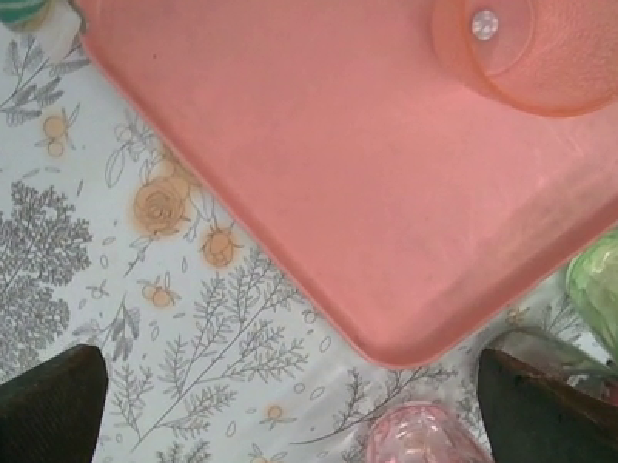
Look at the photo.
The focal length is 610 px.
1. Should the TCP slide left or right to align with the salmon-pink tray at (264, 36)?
That's left.
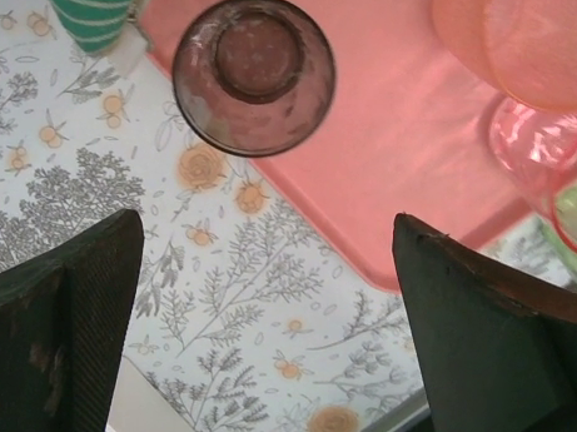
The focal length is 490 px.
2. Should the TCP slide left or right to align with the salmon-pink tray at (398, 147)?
That's right.
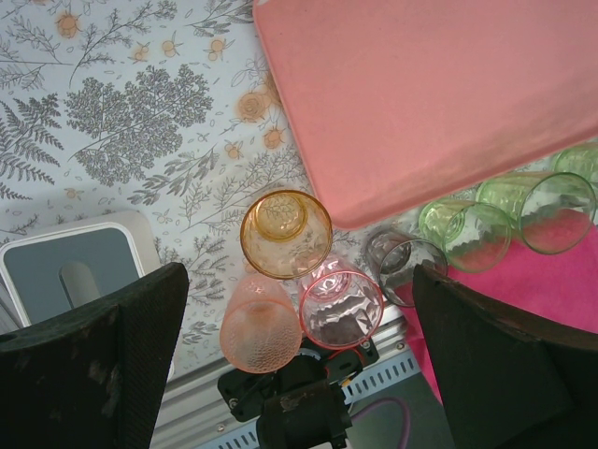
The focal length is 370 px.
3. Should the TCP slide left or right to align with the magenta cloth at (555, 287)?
That's right.
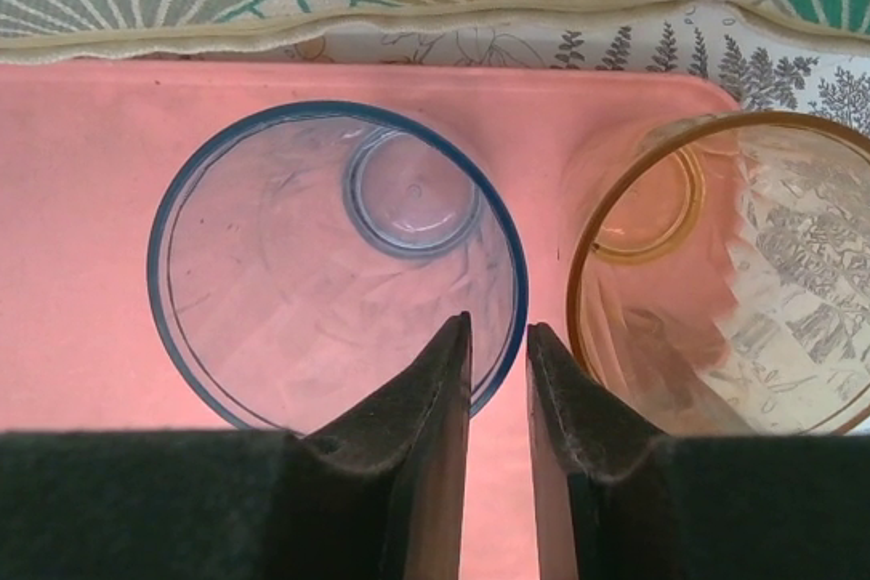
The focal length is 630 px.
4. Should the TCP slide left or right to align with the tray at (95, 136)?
That's left.
